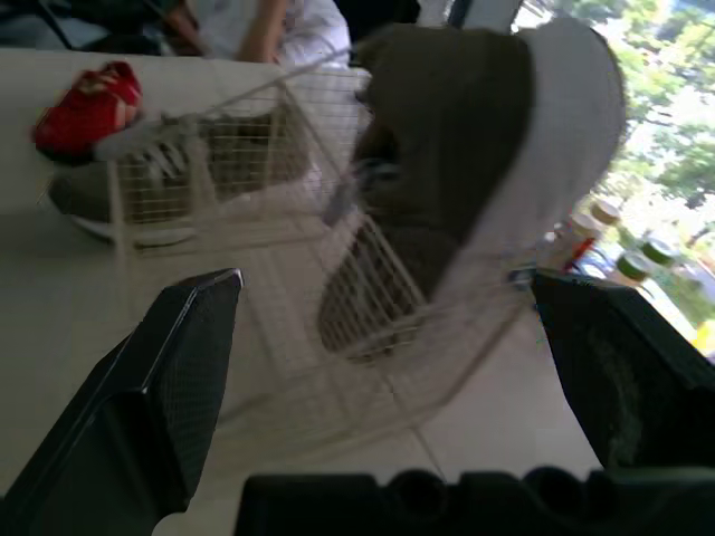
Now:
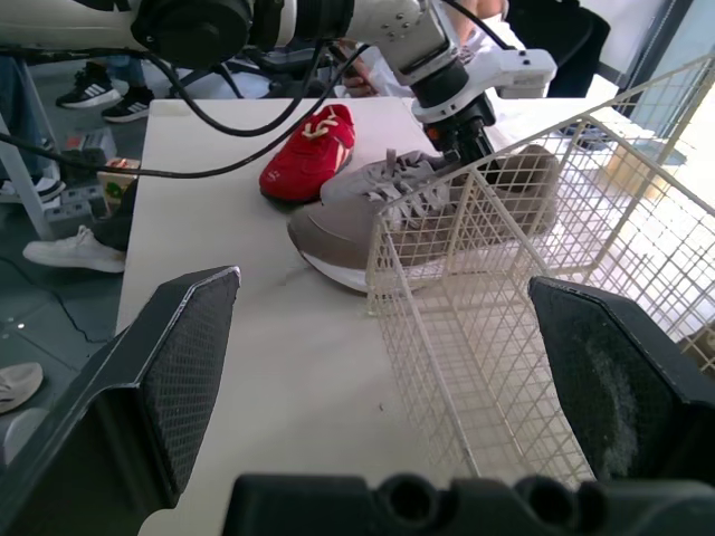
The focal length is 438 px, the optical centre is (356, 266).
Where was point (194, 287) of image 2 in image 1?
on the gripper
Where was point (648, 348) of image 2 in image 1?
on the gripper
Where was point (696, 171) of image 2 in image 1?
hidden
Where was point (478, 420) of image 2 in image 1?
hidden
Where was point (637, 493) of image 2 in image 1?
on the gripper
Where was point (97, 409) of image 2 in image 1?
on the gripper
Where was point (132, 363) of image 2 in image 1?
on the gripper
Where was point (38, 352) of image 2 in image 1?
out of view
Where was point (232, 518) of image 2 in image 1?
on the gripper
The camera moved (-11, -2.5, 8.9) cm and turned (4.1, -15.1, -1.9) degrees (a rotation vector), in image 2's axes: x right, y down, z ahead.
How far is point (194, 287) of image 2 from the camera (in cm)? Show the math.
In image 1: it moves with the camera, so can't triangulate
Depth ≈ 7.9 cm
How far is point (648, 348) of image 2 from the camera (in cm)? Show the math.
In image 1: it moves with the camera, so can't triangulate
Depth ≈ 6.4 cm
